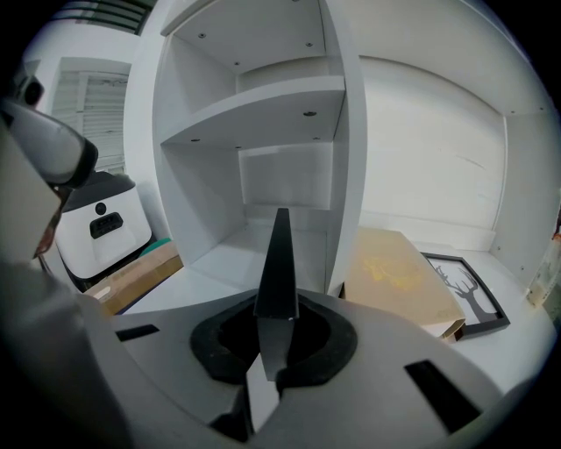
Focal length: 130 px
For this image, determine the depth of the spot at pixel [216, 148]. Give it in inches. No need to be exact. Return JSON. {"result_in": 10}
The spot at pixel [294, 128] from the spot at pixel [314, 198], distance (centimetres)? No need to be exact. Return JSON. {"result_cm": 20}
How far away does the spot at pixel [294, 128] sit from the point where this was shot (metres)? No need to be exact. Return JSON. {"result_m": 0.18}
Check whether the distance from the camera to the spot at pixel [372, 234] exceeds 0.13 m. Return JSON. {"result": true}
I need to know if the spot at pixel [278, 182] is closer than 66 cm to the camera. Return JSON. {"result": true}
